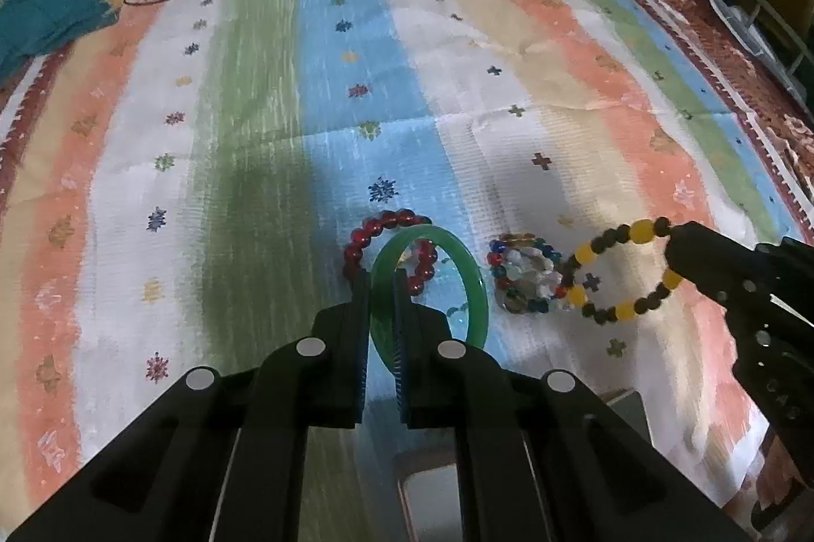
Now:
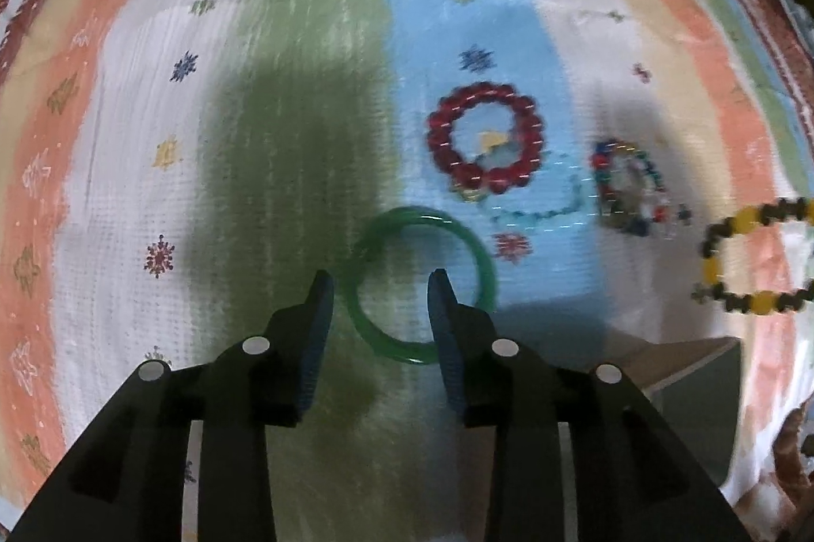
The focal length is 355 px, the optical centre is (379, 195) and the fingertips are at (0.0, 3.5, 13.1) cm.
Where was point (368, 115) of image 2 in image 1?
[297, 255]
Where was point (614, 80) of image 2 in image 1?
[512, 177]
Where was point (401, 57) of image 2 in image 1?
[320, 200]
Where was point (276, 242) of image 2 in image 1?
[239, 357]
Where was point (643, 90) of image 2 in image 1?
[544, 177]
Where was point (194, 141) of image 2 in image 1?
[171, 282]
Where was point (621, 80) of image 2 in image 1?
[520, 175]
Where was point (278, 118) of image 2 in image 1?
[231, 263]
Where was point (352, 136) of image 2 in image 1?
[285, 273]
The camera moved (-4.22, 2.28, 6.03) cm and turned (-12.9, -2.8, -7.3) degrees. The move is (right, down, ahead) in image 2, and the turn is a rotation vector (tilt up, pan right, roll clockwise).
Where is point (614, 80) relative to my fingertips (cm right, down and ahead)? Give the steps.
Same point in image 1: (512, 177)
Lens distortion: too large to triangulate
Depth by eye ≈ 20.7 cm
Right of the camera ≈ 17.2 cm
Down from the camera ≈ -8.4 cm
Offset = (right, down, depth) - fingertips = (17.2, -8.4, 20.7) - (0.0, 3.5, 13.1) = (17.2, -11.9, 7.6) cm
If I closed now, would that point be between the fingertips? no
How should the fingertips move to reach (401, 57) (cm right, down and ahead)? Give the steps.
Same point in image 1: (320, 200)
Lens distortion: small
Corrected for the turn = (320, 200) rotated by (12.9, 2.8, 7.3) degrees = (341, 113)
Disparity in x = 341 - 401 = -60 px
Pixels from centre = 341 - 379 = -38 px
Depth = (focal length * move right - pixels from centre * move ahead) / disparity = (355 * (-4.22) - (-38) * 6.03) / (-60) = (-1498.1 - (-229.14)) / (-60) = -1268.96 / (-60) = 21.1 cm
Right of the camera ≈ 1.4 cm
Down from the camera ≈ -8.7 cm
Offset = (right, down, depth) - fingertips = (1.4, -8.7, 21.1) - (0.0, 3.5, 13.1) = (1.4, -12.2, 8.0) cm
If I closed now, would that point be between the fingertips? no
